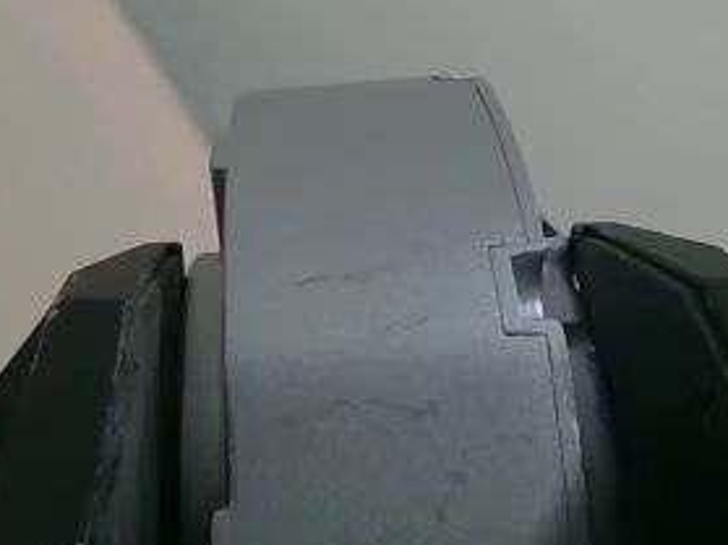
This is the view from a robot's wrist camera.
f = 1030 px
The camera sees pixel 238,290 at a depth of 8.7 centimetres.
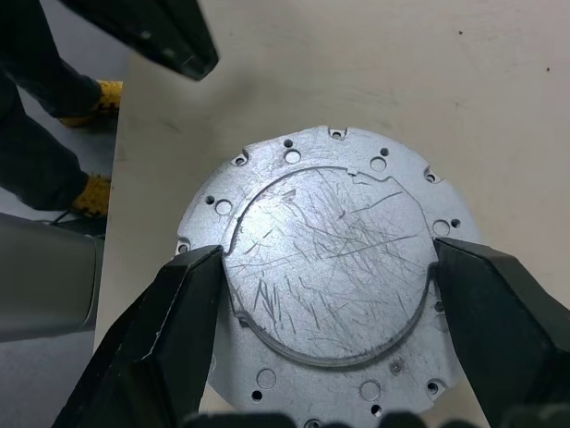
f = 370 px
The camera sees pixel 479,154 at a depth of 13.4 centimetres.
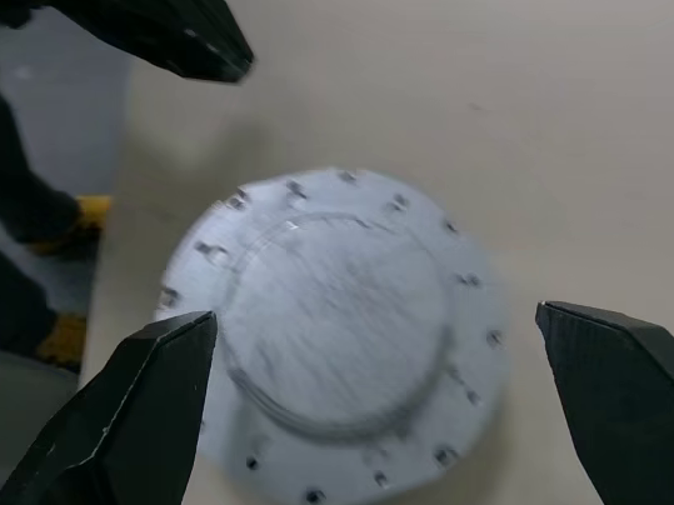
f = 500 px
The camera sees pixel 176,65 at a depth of 12.7 centimetres.
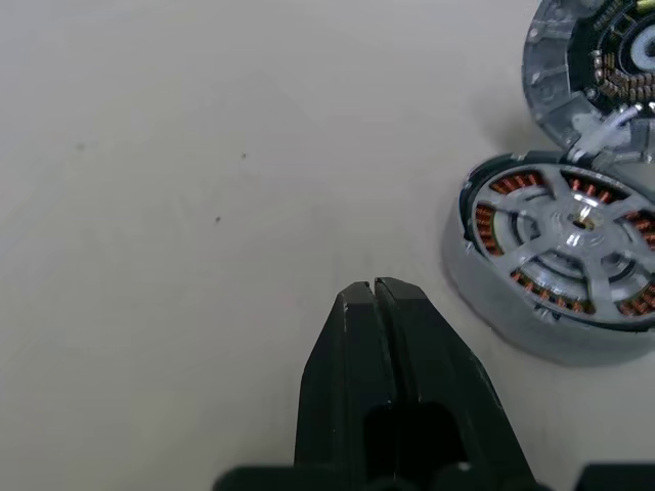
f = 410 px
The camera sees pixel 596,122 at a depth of 17.3 centimetres.
